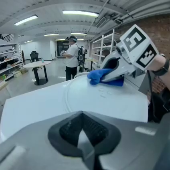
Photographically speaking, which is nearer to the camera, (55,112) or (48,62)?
(55,112)

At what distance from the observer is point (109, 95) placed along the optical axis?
7.12 inches

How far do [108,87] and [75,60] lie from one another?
5.399 feet

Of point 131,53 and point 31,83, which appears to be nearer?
point 131,53

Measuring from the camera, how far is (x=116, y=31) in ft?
6.704

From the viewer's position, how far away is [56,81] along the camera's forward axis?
2214mm

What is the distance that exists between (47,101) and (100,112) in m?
0.138

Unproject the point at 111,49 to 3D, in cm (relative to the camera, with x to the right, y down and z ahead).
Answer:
(88.6, -115.2, 173.1)

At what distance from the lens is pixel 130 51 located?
10.8 cm

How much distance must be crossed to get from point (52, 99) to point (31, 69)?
15.527 ft

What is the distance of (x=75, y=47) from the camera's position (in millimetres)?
1475

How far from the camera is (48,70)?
124.30 inches

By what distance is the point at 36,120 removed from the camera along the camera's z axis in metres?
0.095

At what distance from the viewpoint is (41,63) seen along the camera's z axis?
160.8 centimetres

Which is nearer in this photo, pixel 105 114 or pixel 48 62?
pixel 105 114

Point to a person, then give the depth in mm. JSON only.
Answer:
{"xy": [71, 62], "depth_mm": 1646}

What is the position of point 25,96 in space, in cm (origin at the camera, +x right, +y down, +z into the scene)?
(-18.5, 4.0, 13.5)

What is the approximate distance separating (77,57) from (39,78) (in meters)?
2.011
